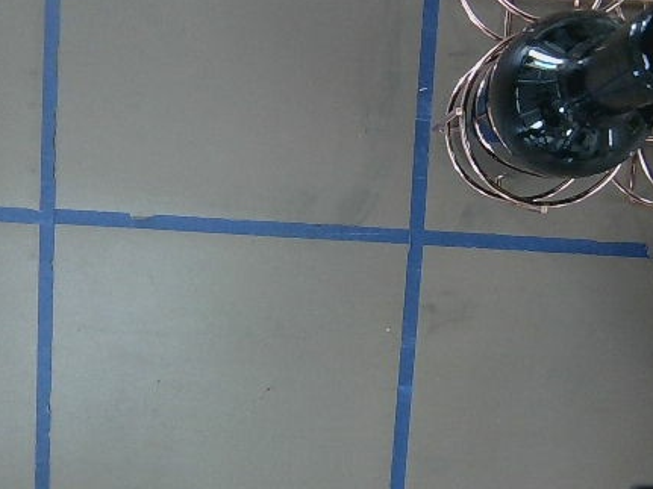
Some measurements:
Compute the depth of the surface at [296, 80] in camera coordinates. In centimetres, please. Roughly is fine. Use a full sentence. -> In this image, the depth of the surface at [296, 80] is roughly 46 centimetres.
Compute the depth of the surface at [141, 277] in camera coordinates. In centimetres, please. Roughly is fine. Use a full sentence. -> In this image, the depth of the surface at [141, 277] is roughly 48 centimetres.
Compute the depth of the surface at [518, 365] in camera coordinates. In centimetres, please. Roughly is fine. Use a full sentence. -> In this image, the depth of the surface at [518, 365] is roughly 47 centimetres.
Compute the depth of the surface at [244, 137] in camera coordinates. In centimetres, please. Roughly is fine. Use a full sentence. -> In this image, the depth of the surface at [244, 137] is roughly 46 centimetres.
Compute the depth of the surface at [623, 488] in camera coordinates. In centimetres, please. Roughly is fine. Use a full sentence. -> In this image, the depth of the surface at [623, 488] is roughly 47 centimetres.
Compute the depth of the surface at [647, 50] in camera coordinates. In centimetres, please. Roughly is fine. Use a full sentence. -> In this image, the depth of the surface at [647, 50] is roughly 20 centimetres.
